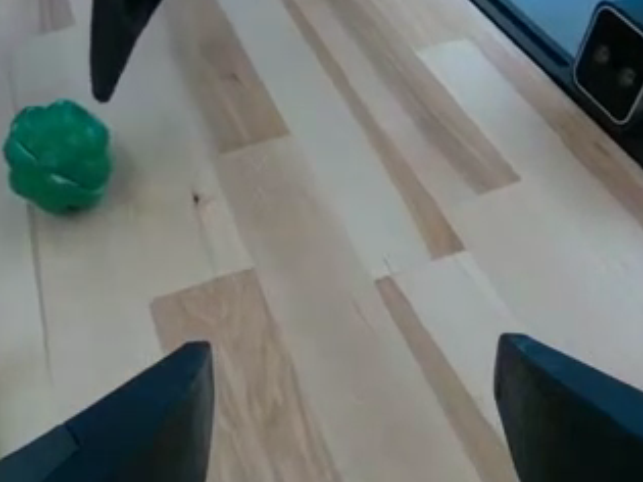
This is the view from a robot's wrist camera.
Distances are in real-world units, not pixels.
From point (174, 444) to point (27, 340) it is 21 cm.
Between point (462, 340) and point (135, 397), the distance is 20 cm.
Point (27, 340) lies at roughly 27 cm from the camera.
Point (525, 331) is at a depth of 26 cm.
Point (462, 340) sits 26 cm from the camera.
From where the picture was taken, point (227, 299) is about 28 cm away.
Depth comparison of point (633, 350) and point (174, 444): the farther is point (633, 350).
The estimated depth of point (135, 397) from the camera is 8 cm.
